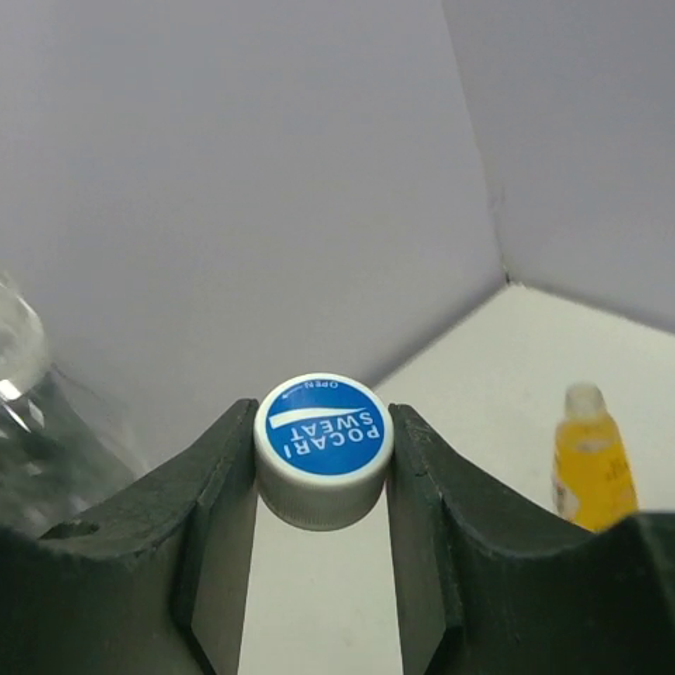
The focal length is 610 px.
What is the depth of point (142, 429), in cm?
74.2
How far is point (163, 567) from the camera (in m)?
0.063
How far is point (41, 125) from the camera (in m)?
0.585
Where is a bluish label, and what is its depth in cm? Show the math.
Location: (324, 425)
Edge pixels: (266, 426), (384, 426)
Span in pixels = 384 - 266 = 118 px
Actual span ≈ 2.4 cm
Depth = focal length · actual span / span in pixels = 610 · 2.4 / 118 = 12.4 cm
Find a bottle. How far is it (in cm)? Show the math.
Location: (594, 478)
Edge pixels: (555, 466), (623, 448)
Span in pixels = √((623 - 555)² + (466 - 448)²) = 70 px
Actual span ≈ 5.5 cm
Depth = focal length · actual span / span in pixels = 610 · 5.5 / 70 = 47.9 cm
